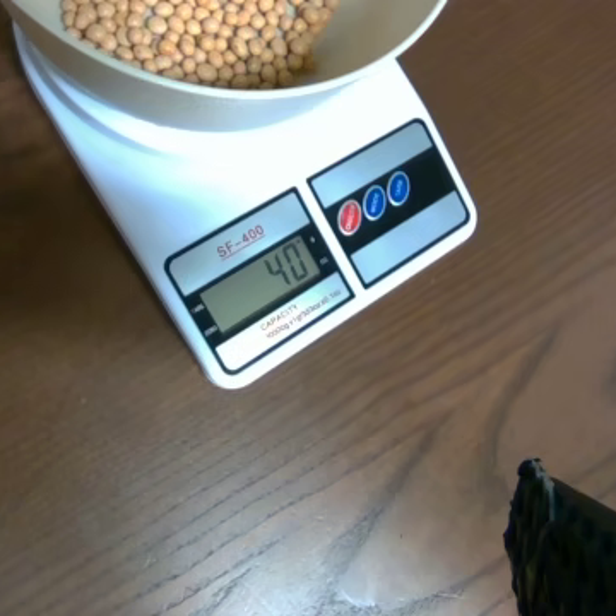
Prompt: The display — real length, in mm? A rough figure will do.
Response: 51mm

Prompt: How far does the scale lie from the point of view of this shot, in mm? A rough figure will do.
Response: 237mm

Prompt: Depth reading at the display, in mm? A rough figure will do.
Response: 237mm

